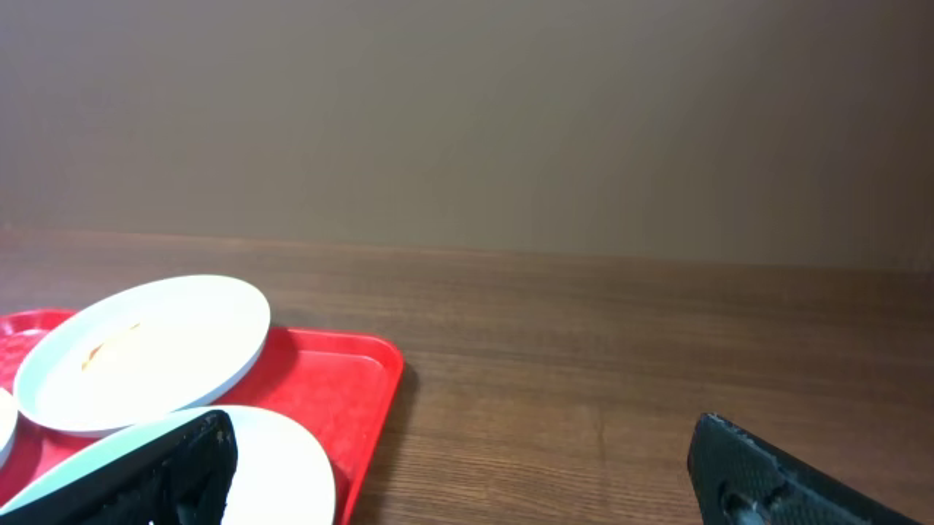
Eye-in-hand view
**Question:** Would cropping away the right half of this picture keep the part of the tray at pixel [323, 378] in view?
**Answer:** yes

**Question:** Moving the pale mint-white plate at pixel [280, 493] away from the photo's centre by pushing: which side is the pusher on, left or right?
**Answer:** right

